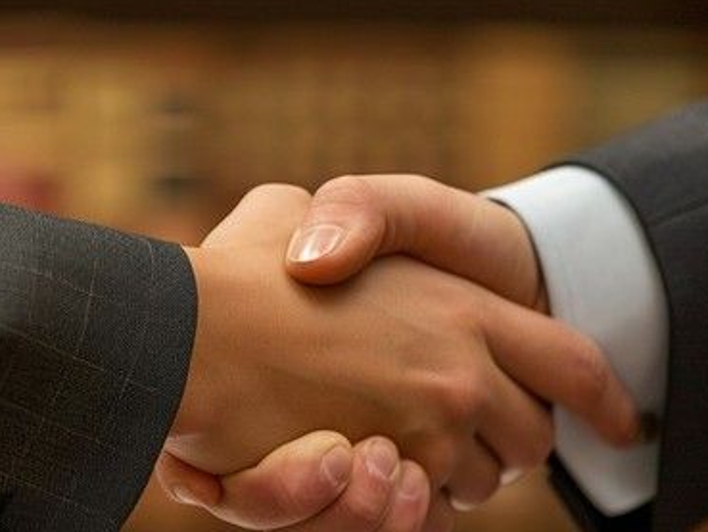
**Please determine how far apart pixel (252, 314) and the white dress shirt cuff located at (605, 312) are.**
0.108 metres.

**Find the distance between pixel (580, 484) and pixel (653, 290).**
0.057 metres.

**Checking: how far is the white dress shirt cuff located at (605, 312) from my camera right now?**
0.810 metres.

